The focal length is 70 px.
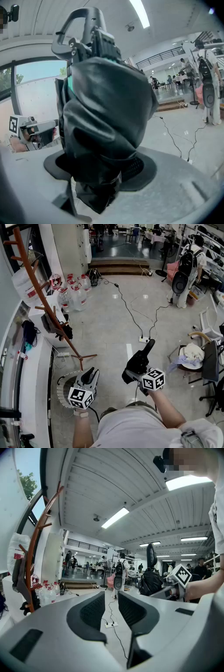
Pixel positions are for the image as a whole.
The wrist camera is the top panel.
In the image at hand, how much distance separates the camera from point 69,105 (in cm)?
5.8

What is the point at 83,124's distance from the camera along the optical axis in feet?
0.188

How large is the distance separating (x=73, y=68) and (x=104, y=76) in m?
0.038

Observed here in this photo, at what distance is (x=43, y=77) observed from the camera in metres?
0.844

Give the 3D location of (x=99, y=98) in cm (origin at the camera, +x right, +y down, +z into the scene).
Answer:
(-1.2, -1.3, 6.1)

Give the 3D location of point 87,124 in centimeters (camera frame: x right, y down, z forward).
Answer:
(-2.2, 1.2, 5.8)

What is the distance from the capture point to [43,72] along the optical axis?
81.5 cm

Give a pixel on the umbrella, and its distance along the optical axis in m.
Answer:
[101, 109], 0.063 m

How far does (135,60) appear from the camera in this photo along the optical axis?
4620 millimetres

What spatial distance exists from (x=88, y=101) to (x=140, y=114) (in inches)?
2.30

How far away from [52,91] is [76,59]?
60.47 inches

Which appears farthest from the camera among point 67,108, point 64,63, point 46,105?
point 64,63

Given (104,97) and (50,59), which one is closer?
(104,97)

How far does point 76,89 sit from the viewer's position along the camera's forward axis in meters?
0.062

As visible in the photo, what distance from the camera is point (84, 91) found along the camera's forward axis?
0.199 ft

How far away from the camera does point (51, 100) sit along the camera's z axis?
975mm

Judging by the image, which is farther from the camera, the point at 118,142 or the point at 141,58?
the point at 141,58

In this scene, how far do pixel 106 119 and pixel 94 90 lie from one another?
3.0cm
